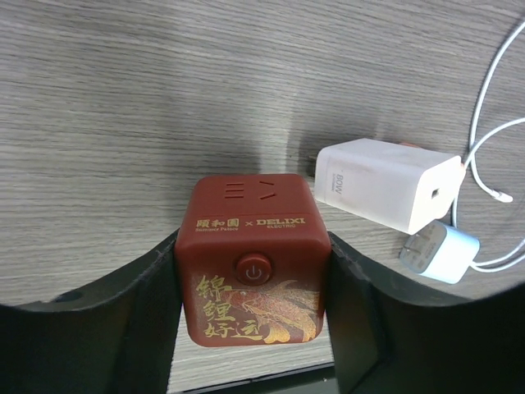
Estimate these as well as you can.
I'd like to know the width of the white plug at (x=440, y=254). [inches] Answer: 1.9
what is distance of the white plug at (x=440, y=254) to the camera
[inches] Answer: 9.1
